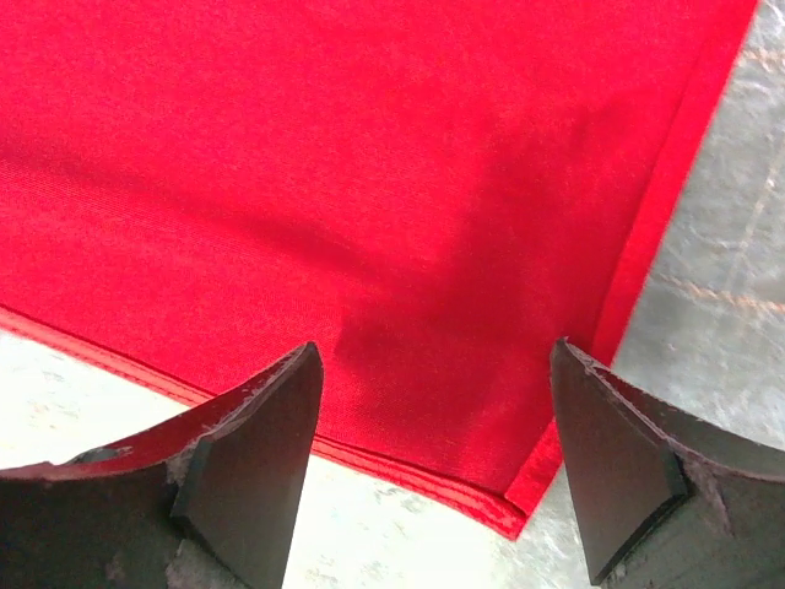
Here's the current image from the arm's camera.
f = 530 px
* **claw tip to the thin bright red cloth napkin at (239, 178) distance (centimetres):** 8
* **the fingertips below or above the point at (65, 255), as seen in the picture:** below
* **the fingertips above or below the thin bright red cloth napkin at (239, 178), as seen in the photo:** below
